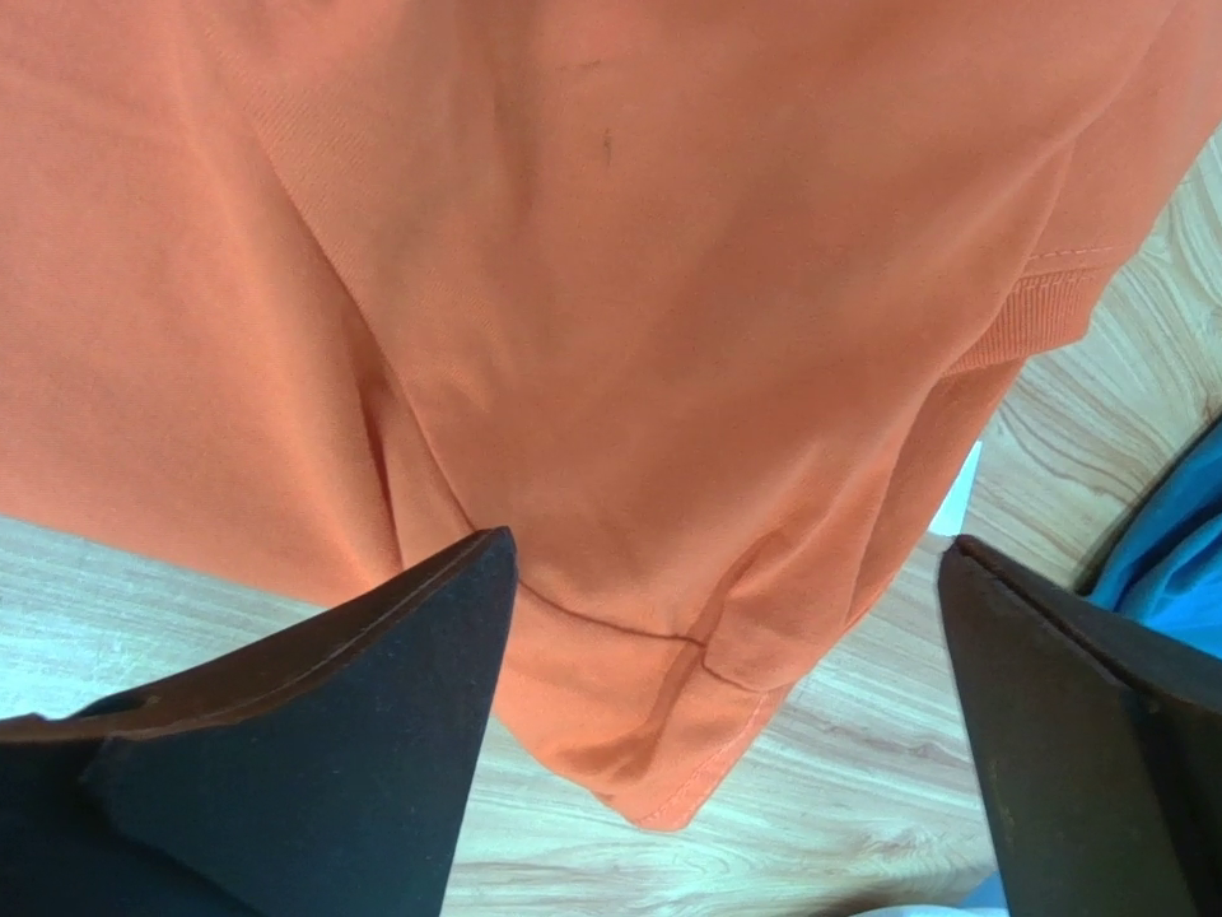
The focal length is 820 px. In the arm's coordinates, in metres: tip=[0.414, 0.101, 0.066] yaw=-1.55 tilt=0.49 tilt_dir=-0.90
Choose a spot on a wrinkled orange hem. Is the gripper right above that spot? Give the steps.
Wrinkled orange hem: at (689, 746)
Spot straight below the gripper: (657, 445)
Offset right in the picture ≈ -0.001 m
Offset up in the picture ≈ -0.092 m
Picture right, in the arm's axes = (cos(yaw), sin(yaw)) = (cos(-1.55), sin(-1.55)) = (0.021, -1.000)
Picture up, in the arm's axes = (-sin(yaw), cos(yaw)) = (1.000, 0.021)
Move = offset right × picture right + offset up × picture up = -0.001 × (0.021, -1.000) + (-0.092) × (1.000, 0.021) = (-0.092, -0.001) m
Target = tip + move = (0.414, 0.101) + (-0.092, -0.001) = (0.322, 0.100) m
Distance to move = √((-0.092)² + (-0.001)²) = 0.092 m
Lined up (within 0.02 m)? 0.092 ≥ 0.02, so no
